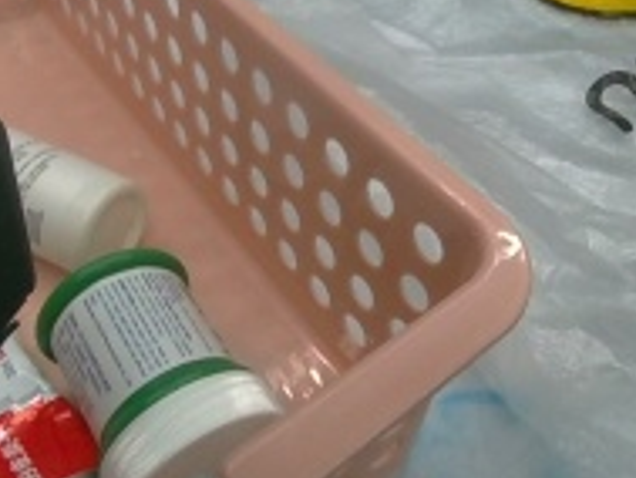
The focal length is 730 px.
Query: What is the depth value of the white bottle at pixel (65, 203)? Report lengths in millimeters. Reply in plain English.
Result: Roughly 200 mm from the viewpoint.
Query: Okay, how far behind the spot at (388, 348) does the spot at (526, 466) sit? Report lengths in millimeters. Reply in plain English.
Result: Depth difference is 74 mm.
Query: Which is closer to the camera if you compare the spot at (553, 38) and the spot at (432, 382)? Reply in plain English.
Result: The spot at (432, 382) is the nearer one.
Query: What's the distance between the spot at (169, 452) and the white bottle at pixel (65, 203)? Report lengths in millimeters. Reply in plain English.
Result: ~83 mm
Query: Estimate how far from the lens the spot at (567, 5) is. Report lengths in millimeters. Reply in plain English.
Result: 329 mm from the camera.
Query: Please determine how far apart the spot at (311, 217) and the spot at (526, 466) are. Report lengths in millimeters. Reply in plain English.
Result: About 84 mm apart.
Query: i need the depth for the spot at (169, 452)
Report lengths in millimeters. Reply in plain English.
Result: About 148 mm.
Query: what depth is the spot at (311, 217) at
Report lengths in millimeters. Reply in plain English.
Result: I'd say 181 mm.
